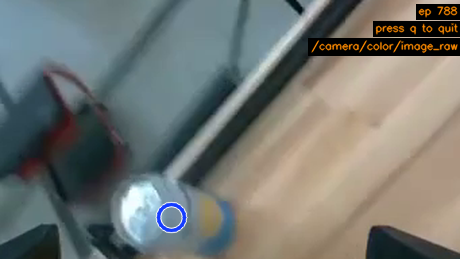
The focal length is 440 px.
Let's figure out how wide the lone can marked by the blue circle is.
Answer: Maybe 6.4 cm.
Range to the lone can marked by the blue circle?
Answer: Around 35.1 cm.
